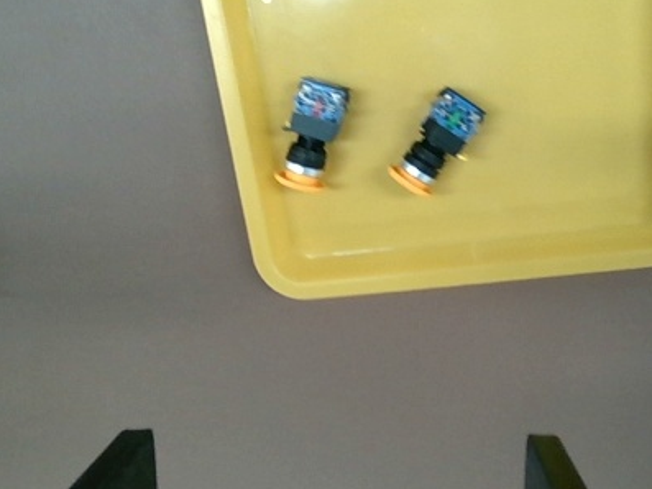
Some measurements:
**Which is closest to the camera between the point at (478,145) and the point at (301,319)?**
point at (478,145)

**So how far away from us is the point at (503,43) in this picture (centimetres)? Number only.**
43.9

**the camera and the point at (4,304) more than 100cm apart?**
No.

